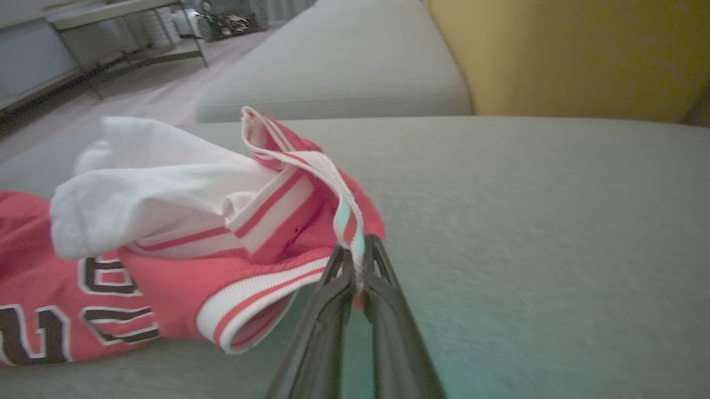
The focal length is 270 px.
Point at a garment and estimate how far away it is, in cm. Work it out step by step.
Position in the image: (223, 223)
Endpoints: (148, 302), (284, 126)
Size in pixels = √((284 - 148)² + (302 - 126)²) = 222 px
True size ≈ 10.9 cm
Distance from the camera = focal length × true size / size in pixels = 270 × 10.9 / 222 = 13.3 cm
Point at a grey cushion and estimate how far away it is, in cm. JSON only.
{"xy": [356, 61], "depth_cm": 53.8}
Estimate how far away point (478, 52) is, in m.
0.490
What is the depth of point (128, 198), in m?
0.123
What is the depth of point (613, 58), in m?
0.348
